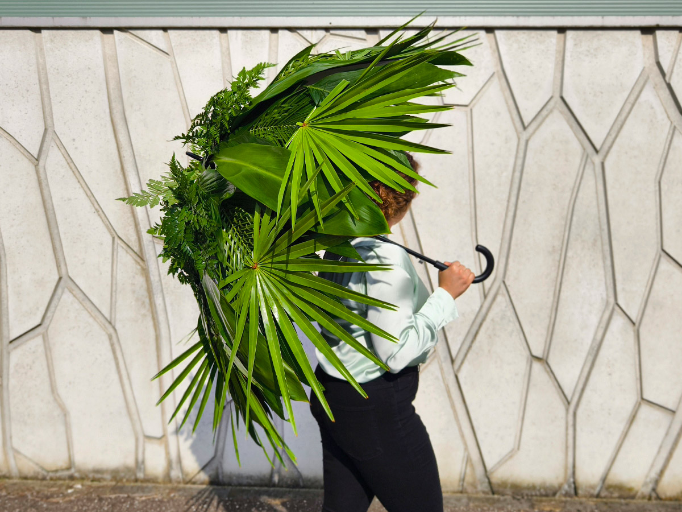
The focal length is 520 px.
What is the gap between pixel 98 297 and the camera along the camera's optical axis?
8.00ft

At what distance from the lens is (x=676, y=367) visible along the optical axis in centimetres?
237

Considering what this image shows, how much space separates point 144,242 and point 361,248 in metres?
1.41

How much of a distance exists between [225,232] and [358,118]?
0.35 m

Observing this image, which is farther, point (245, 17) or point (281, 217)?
point (245, 17)

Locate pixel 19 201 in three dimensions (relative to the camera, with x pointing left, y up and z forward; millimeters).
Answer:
(1467, 250, 2395)

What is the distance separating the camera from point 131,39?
7.45 ft

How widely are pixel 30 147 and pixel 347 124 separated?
6.40 feet

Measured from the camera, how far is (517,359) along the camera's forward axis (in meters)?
2.39

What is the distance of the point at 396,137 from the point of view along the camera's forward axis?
103cm

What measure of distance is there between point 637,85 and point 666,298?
94cm

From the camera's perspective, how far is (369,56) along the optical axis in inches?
45.1

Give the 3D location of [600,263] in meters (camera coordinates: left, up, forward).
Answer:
(-1.15, -0.03, 2.33)

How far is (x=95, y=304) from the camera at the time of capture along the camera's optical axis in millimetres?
2441

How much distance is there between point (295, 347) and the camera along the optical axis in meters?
1.02

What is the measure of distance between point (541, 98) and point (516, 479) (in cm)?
174

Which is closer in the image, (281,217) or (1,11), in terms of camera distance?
(281,217)

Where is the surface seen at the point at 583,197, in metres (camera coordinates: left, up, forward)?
(-1.06, 0.26, 2.30)

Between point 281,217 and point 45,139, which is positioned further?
point 45,139

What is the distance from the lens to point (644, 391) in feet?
7.82

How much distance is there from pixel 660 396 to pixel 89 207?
108 inches
